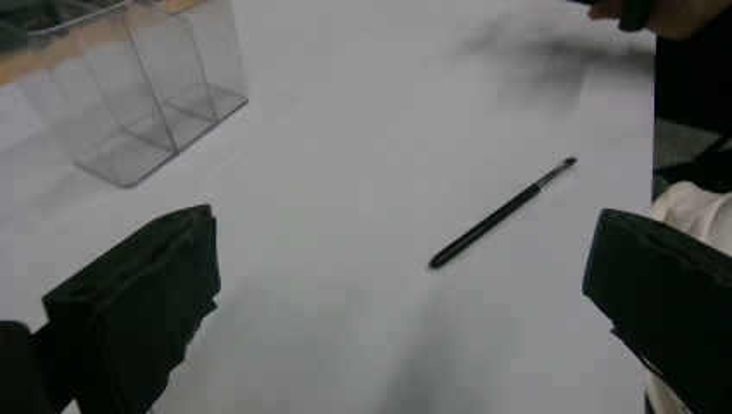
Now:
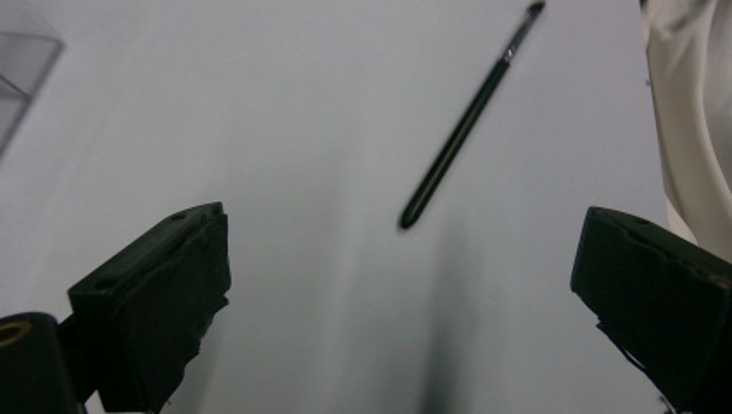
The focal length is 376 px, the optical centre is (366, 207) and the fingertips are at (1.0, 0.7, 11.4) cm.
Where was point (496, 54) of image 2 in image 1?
[531, 182]
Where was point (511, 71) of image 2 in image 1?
[541, 195]
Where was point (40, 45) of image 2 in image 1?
[234, 99]
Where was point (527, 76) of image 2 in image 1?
[552, 201]
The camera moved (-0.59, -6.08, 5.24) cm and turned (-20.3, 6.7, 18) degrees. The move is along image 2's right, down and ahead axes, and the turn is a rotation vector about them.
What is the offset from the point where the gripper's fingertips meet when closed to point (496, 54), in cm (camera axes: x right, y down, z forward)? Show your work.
Same point in image 1: (531, 182)
Lens distortion: small
With the camera's turn undone = (531, 182) rotated by (20.3, -6.7, -18) degrees = (458, -4)
Parallax in y = -4 - 54 = -58 px
Pixels from centre = -4 - 207 = -211 px
Depth = (focal length * move down - pixels from centre * move ahead) / parallax = (376 * (-6.08) - (-211) * 5.24) / (-58) = (-2286.08 - (-1105.64)) / (-58) = -1180.44 / (-58) = 20.4 cm
Right of the camera = (x - centre x) * depth / focal length = (496 - 366) * 20.4 / 376 = 7.1 cm
Down from the camera = (y - centre y) * depth / focal length = (54 - 207) * 20.4 / 376 = -8.3 cm
Offset = (right, down, depth) - fingertips = (7.1, -8.3, 20.4) - (1.0, 0.7, 11.4) = (6.1, -9.0, 9.0) cm
Would closing now pinch that exact spot? no
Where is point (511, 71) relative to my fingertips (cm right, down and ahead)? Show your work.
Same point in image 1: (541, 195)
Lens distortion: small
With the camera's turn undone = (541, 195) rotated by (20.3, -6.7, -18) degrees = (471, 8)
Parallax in y = 8 - 71 = -63 px
Pixels from centre = 8 - 207 = -199 px
Depth = (focal length * move down - pixels from centre * move ahead) / parallax = (376 * (-6.08) - (-199) * 5.24) / (-63) = (-2286.08 - (-1042.76)) / (-63) = -1243.32 / (-63) = 19.7 cm
Right of the camera = (x - centre x) * depth / focal length = (511 - 366) * 19.7 / 376 = 7.6 cm
Down from the camera = (y - centre y) * depth / focal length = (71 - 207) * 19.7 / 376 = -7.1 cm
Offset = (right, down, depth) - fingertips = (7.6, -7.1, 19.7) - (1.0, 0.7, 11.4) = (6.6, -7.8, 8.3) cm
Would closing now pinch that exact spot? no
